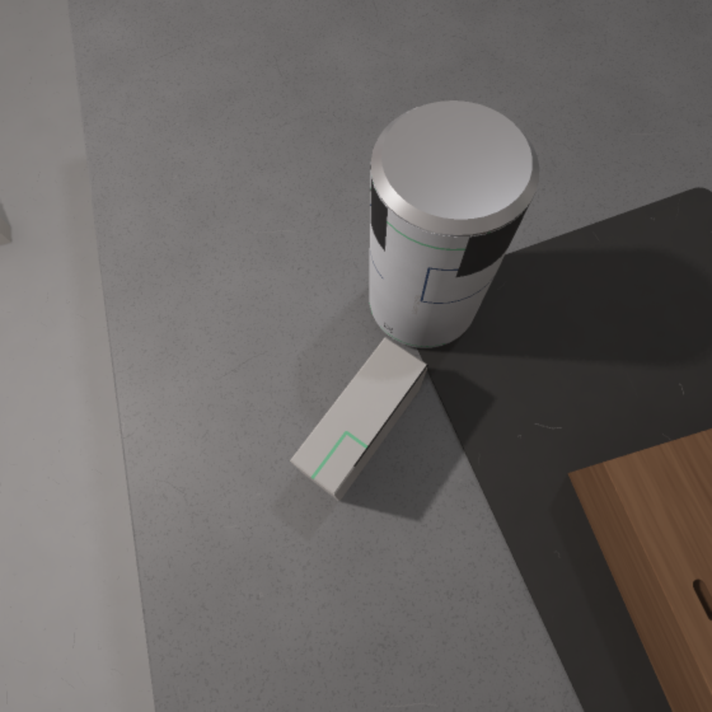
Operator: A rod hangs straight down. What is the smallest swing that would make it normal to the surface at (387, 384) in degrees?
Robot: 0
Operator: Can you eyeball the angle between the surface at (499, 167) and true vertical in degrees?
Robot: 90
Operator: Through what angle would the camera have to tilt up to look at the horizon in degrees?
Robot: 69
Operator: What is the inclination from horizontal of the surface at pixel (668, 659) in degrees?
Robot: 90
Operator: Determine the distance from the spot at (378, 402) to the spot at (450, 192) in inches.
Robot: 4
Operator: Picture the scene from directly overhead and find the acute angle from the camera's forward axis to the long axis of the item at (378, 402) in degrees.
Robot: 39
